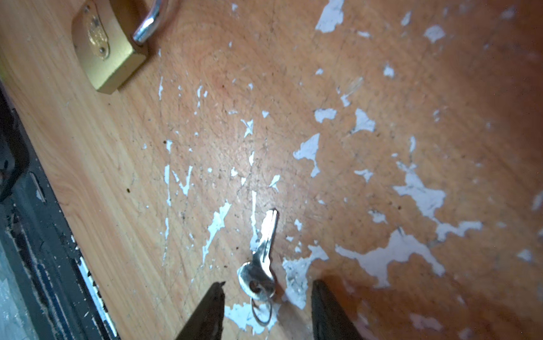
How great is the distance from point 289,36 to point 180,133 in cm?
7.5

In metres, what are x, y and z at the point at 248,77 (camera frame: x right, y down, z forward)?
(-0.011, -0.042, 0.104)

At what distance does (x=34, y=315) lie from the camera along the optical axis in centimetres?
20.7

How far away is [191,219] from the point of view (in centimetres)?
12.3

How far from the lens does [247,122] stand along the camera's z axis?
10.6 centimetres

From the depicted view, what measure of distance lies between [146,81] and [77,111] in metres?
0.08

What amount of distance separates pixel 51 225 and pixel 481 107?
0.30m

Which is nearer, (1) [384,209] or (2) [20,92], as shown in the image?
(1) [384,209]

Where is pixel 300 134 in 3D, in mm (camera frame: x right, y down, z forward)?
(13, -15, 96)

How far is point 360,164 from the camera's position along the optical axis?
88 mm

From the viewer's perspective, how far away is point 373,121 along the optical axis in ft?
0.28

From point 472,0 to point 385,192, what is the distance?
6.5 centimetres

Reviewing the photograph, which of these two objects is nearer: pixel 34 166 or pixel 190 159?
pixel 190 159

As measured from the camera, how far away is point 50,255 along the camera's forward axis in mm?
190

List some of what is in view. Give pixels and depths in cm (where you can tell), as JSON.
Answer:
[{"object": "small silver key", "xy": [264, 249], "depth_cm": 10.6}, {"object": "wooden bench", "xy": [400, 83], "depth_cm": 8.1}, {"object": "thin ring", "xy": [262, 311]}, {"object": "brass padlock", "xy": [107, 47], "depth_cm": 11.8}]

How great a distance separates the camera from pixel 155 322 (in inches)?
5.55

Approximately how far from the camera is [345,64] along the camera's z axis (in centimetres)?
8.8
